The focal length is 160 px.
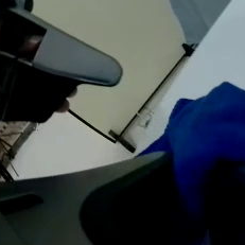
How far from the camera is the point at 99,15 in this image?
0.67m

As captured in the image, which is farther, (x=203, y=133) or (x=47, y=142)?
(x=47, y=142)

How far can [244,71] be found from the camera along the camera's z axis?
0.12 m

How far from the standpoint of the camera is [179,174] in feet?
0.31

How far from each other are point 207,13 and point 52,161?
3.776 ft

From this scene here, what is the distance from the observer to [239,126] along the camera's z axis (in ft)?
0.25

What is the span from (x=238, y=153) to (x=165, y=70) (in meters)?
0.94

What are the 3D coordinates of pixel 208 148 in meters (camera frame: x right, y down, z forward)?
(0.044, 0.016, 0.080)

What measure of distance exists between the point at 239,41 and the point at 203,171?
16.3 cm

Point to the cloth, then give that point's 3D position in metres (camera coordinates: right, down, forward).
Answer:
(213,129), at (0.048, 0.006, 0.079)

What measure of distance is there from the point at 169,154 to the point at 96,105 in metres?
0.75

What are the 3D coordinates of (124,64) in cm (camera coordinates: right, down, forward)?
(-0.1, -29.5, 81.3)

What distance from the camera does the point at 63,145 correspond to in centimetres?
90.1

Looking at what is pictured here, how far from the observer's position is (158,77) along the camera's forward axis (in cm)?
93.0

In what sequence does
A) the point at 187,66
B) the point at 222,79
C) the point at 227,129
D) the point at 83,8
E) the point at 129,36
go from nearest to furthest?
1. the point at 227,129
2. the point at 222,79
3. the point at 187,66
4. the point at 83,8
5. the point at 129,36

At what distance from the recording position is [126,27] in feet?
2.42

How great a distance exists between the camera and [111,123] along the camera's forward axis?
0.91 meters

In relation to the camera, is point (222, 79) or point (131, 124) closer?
point (222, 79)
